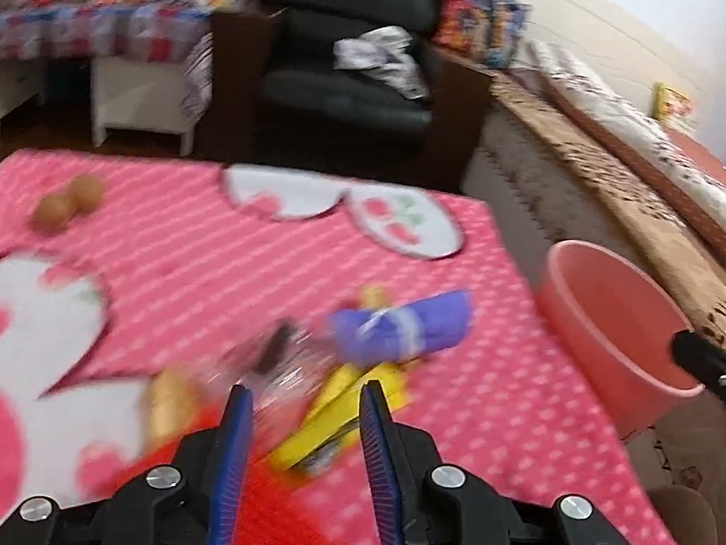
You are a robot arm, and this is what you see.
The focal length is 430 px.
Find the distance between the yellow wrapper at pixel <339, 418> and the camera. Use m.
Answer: 0.214
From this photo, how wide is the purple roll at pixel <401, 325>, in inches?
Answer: 1.4
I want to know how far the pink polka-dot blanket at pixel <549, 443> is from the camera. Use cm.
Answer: 25.1
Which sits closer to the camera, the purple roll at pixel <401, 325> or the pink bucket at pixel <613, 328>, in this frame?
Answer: purple roll
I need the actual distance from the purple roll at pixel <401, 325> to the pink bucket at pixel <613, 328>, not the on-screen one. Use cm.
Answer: 36.9
